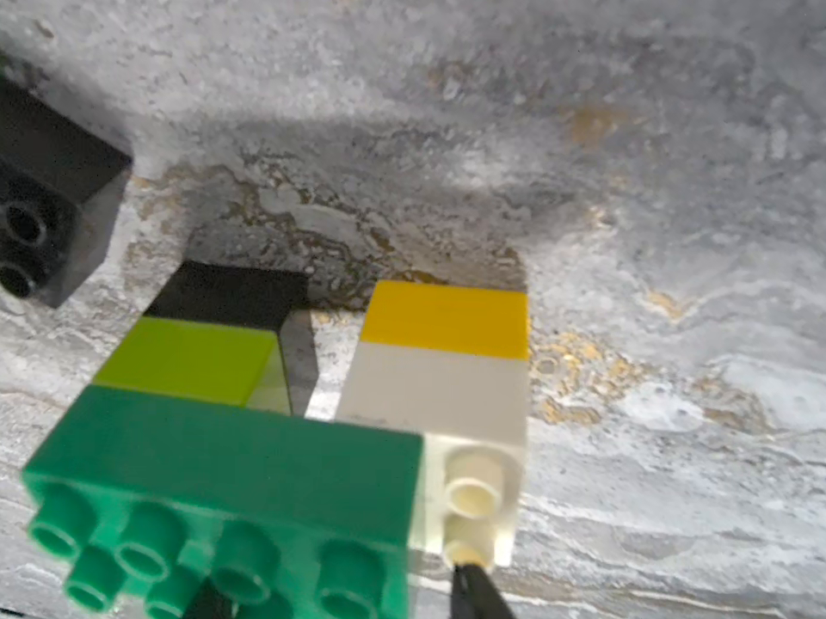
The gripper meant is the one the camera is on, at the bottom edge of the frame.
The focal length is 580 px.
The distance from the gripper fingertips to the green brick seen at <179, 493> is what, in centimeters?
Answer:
3.6 centimeters
